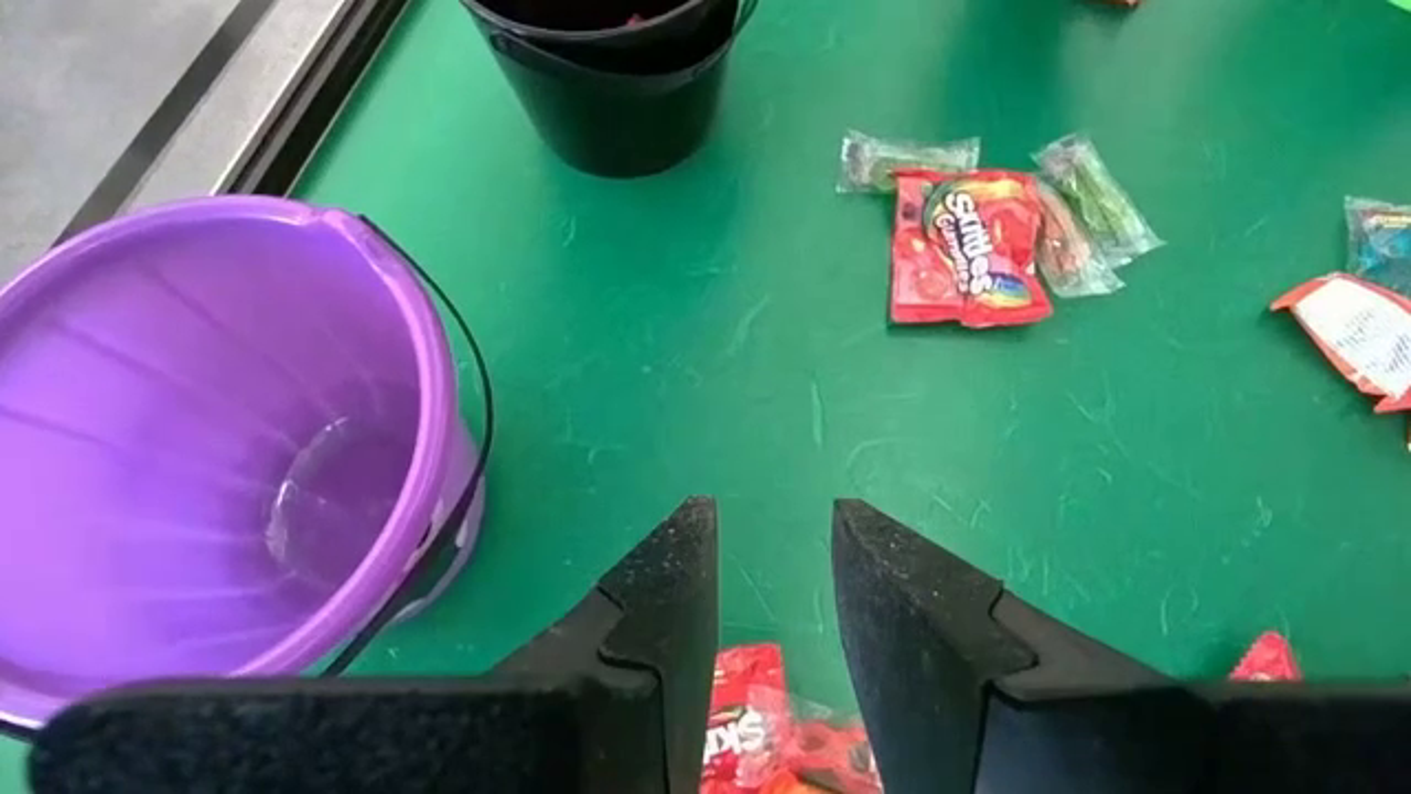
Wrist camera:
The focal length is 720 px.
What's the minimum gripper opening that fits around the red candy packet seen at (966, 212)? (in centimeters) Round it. Approx. 7 centimetres.
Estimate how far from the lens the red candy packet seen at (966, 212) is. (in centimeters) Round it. Approx. 37 centimetres.
